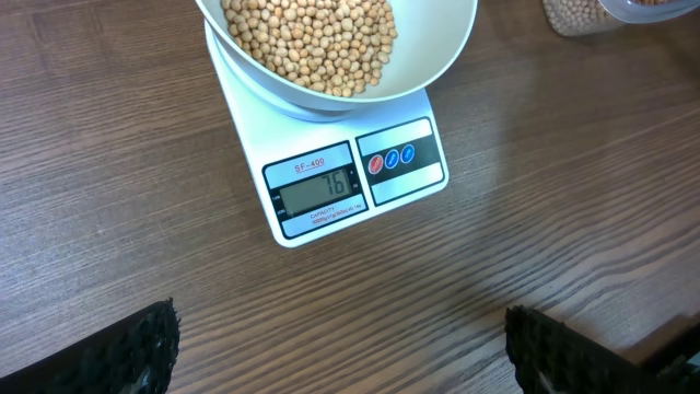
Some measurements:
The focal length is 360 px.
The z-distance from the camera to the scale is 26.4 cm.
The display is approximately 2.0 cm in width.
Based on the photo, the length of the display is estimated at 5.1 cm.
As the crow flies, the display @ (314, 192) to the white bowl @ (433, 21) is 14.1 cm.
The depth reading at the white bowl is 23.5 cm.
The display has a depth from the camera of 25.7 cm.
